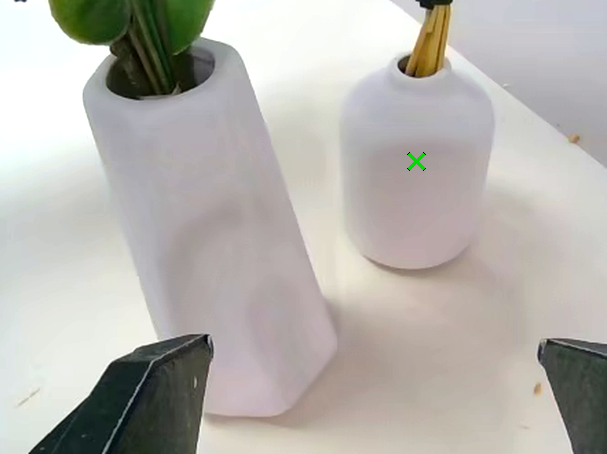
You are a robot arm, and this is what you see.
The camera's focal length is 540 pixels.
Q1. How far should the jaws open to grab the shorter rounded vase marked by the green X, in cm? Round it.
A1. around 7 centimetres

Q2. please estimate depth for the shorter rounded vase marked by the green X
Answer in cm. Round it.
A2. around 23 centimetres

